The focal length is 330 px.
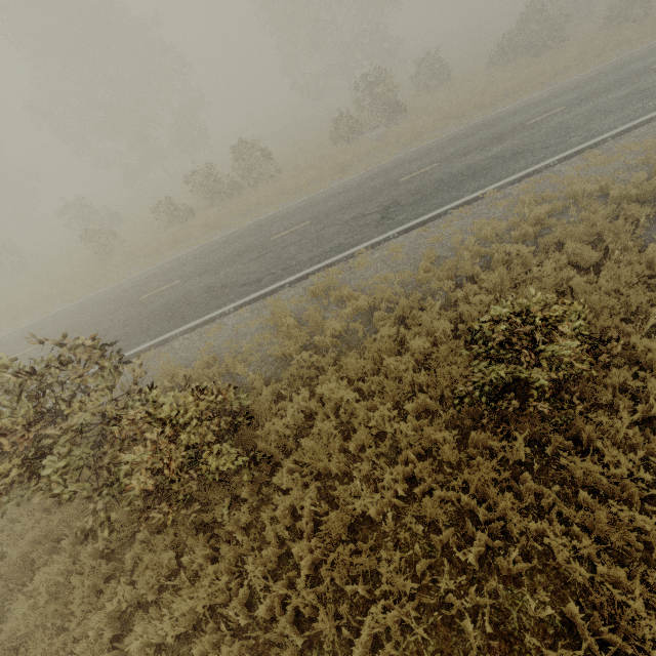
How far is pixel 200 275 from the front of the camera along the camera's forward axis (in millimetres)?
13062

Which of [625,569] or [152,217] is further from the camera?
[152,217]

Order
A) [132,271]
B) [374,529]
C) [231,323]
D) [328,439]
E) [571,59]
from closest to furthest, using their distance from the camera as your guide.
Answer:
[374,529] < [328,439] < [231,323] < [132,271] < [571,59]

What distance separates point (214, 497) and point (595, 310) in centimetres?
756

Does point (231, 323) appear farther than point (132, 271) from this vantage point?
No

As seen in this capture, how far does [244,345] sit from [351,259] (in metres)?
4.40

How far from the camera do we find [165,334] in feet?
34.8

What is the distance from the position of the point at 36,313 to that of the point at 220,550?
1869cm

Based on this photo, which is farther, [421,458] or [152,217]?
[152,217]

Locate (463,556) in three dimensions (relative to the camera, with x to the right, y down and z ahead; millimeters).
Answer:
(1698, 2852, 4102)

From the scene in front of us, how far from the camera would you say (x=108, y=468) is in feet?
18.2

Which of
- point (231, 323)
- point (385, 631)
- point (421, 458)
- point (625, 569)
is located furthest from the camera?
point (231, 323)

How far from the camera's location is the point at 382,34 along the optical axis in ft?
99.1

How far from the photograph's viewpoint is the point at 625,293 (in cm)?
594

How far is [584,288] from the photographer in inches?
246

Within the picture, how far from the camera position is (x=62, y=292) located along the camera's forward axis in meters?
18.8

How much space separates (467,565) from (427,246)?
25.7 feet

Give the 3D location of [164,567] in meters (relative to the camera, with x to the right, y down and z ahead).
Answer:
(-2.56, 3.75, 5.13)

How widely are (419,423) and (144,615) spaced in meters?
5.06

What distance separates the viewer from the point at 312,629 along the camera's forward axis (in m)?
4.21

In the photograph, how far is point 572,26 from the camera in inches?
1032
